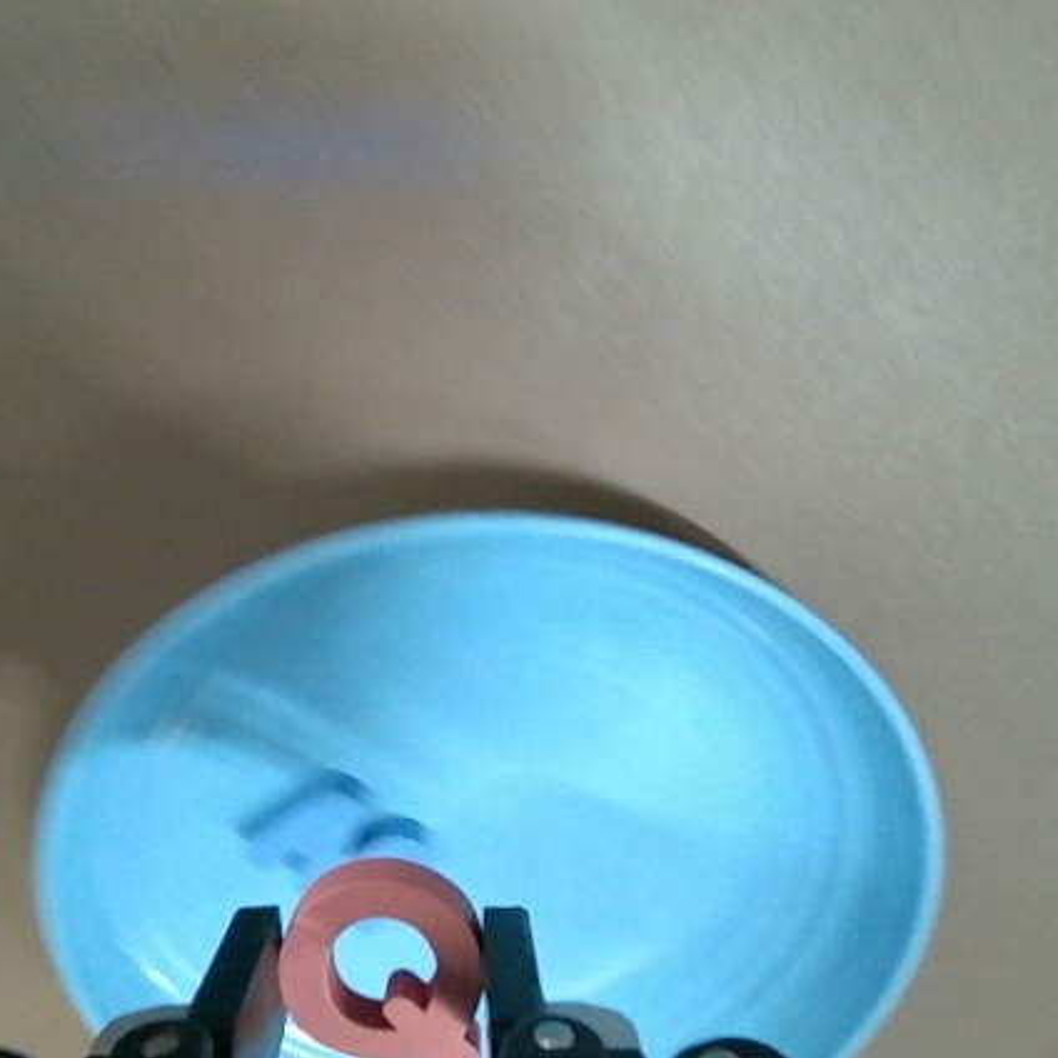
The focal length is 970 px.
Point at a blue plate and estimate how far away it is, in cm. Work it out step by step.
Pixel: (580, 717)
Opposite edges: (58, 753), (937, 812)
Span in pixels = √((937 − 58)² + (812 − 753)²) = 881 px
True span ≈ 17.6 cm
Distance = focal length × true span ÷ span in pixels = 970 × 17.6 ÷ 881 = 19.4 cm
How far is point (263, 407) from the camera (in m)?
0.183
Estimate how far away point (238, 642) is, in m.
0.190
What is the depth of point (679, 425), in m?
0.186
